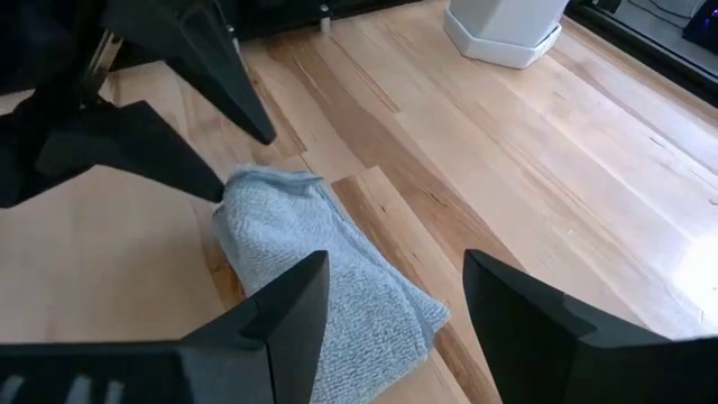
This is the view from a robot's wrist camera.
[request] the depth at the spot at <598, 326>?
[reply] It's 6.2 cm away.
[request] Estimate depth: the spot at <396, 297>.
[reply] 21.0 cm, roughly.
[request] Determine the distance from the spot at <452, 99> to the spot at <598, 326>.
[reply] Estimated: 32.4 cm.
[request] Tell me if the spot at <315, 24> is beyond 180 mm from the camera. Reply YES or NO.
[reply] YES
